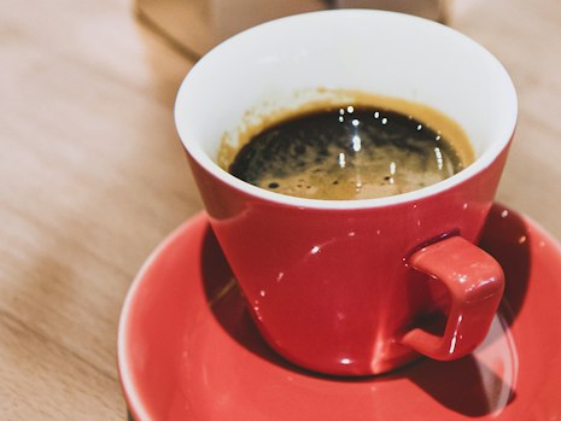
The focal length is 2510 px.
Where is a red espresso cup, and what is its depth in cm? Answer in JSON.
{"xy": [352, 245], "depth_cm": 58.4}
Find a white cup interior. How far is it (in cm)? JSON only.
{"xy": [340, 72], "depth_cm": 65.2}
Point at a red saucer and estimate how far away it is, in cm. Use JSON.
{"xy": [372, 419], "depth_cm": 60.6}
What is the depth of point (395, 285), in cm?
59.4
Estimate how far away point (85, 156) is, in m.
0.700
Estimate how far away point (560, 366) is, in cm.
61.4
